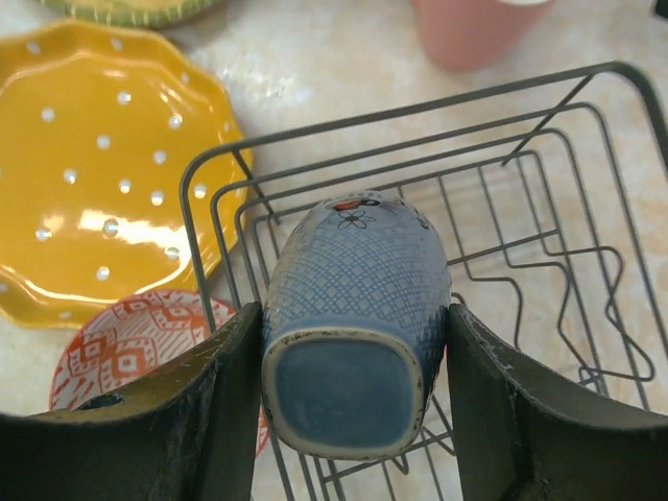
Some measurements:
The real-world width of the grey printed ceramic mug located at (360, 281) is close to 5 centimetres.
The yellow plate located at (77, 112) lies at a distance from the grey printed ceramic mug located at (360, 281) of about 27 centimetres.
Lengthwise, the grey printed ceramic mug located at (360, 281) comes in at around 9 centimetres.
